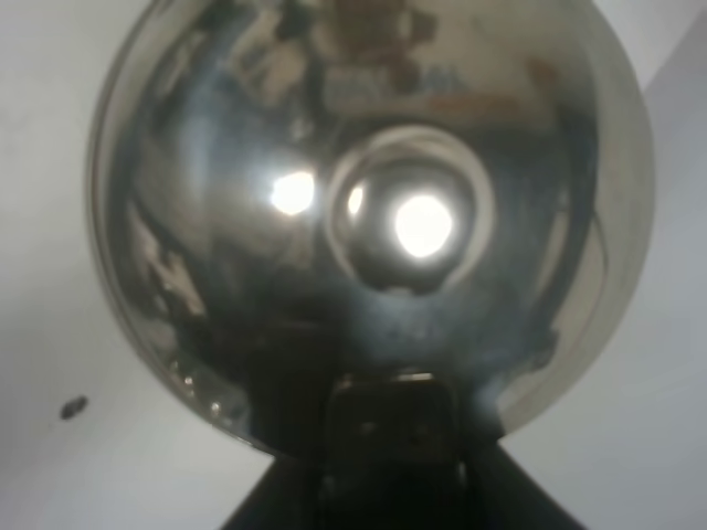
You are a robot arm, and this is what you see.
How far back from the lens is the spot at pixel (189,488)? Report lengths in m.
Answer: 0.317
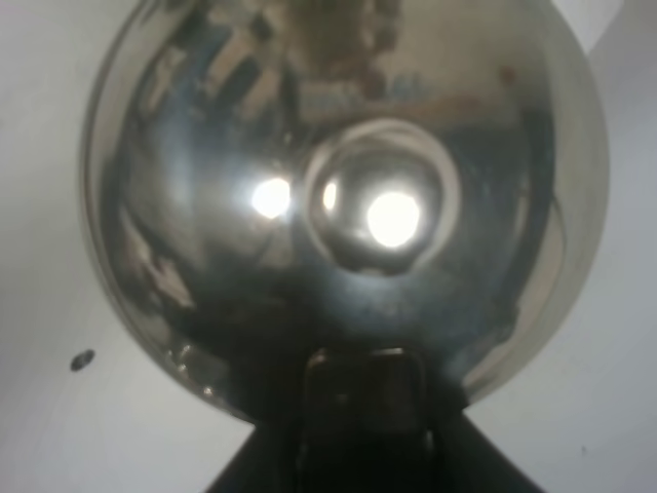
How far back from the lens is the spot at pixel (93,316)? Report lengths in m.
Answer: 0.236
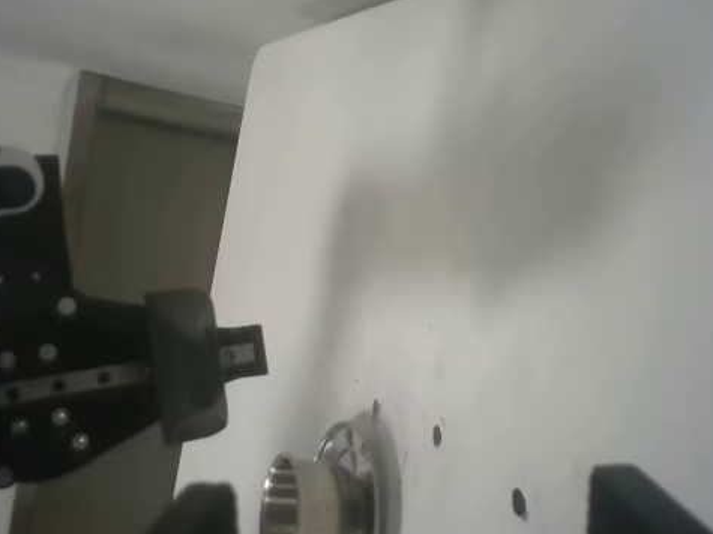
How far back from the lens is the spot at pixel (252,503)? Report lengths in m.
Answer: 0.581
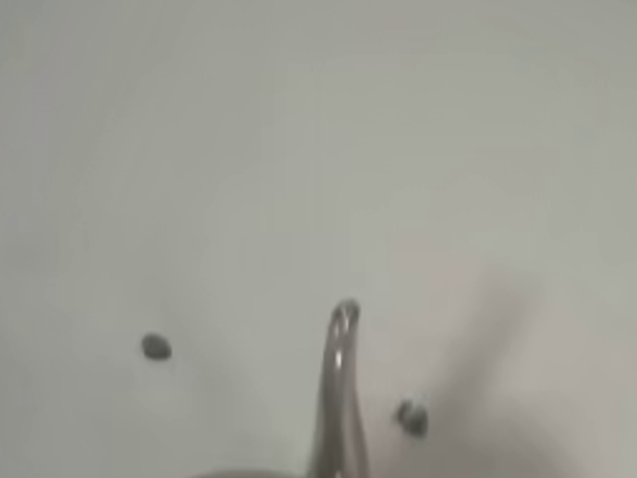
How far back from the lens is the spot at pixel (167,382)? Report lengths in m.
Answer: 0.469
